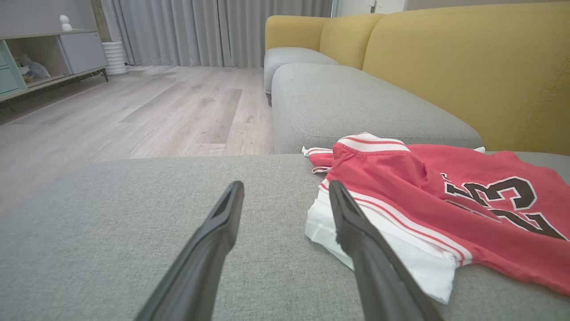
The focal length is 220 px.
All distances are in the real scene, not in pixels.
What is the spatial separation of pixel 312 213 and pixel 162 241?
0.145 metres

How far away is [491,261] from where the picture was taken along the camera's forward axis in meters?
0.179

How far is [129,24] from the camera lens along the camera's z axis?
8.990 ft

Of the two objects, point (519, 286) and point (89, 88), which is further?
point (89, 88)

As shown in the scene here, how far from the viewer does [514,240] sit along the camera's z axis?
179 millimetres

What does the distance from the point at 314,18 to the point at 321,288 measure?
110.38 inches

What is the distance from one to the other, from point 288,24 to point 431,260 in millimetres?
2699

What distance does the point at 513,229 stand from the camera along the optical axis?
180mm

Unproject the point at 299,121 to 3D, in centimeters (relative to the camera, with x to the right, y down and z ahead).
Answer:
(4.0, -13.7, 59.9)

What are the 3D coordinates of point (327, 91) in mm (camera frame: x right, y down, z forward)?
(150, -278, 758)

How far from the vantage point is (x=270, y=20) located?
7.702 ft

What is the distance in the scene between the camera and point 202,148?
1.125m

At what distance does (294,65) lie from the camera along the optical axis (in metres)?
1.285

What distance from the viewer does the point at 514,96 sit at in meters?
0.553

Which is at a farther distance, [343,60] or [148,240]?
[343,60]

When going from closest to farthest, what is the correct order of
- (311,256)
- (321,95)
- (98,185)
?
1. (311,256)
2. (98,185)
3. (321,95)

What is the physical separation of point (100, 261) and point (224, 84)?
91.73 inches

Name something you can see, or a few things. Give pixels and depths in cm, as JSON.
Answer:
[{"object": "jersey", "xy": [445, 209], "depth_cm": 20.1}]
